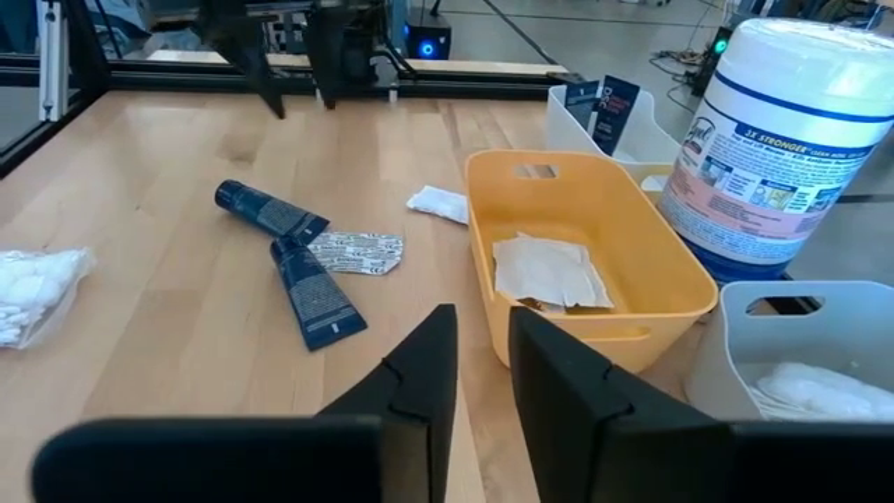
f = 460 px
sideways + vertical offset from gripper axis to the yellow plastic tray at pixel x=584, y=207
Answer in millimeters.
right by 122, down by 61
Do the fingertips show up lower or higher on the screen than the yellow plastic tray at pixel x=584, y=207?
lower
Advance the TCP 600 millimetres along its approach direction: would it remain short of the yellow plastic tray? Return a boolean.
false
